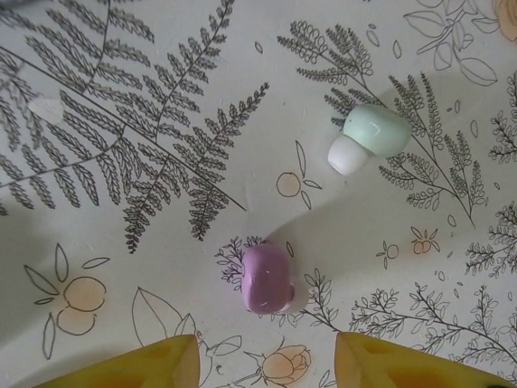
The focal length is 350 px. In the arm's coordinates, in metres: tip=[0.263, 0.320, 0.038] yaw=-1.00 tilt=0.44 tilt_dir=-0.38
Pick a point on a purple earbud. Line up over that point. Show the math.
Purple earbud: pixel (270, 291)
Spot straight below the gripper: (240, 313)
Error right in the image ≈ 0.006 m
Error up in the image ≈ 0.011 m
Image right, in the arm's axes = (cos(yaw), sin(yaw)) = (cos(-1.00), sin(-1.00)) = (0.540, -0.841)
Image up, in the arm's axes = (-sin(yaw), cos(yaw)) = (0.841, 0.540)
Move = error right * image right + error up * image up = 0.006 * (0.540, -0.841) + 0.011 * (0.841, 0.540) = (0.012, 0.001) m
New position = tip + move = (0.263, 0.320) + (0.012, 0.001) = (0.275, 0.321) m
Distance to move = sqrt(0.012^2 + 0.001^2) = 0.012 m
Already lined up (within 0.02 m)? 0.012 < 0.02, so yes
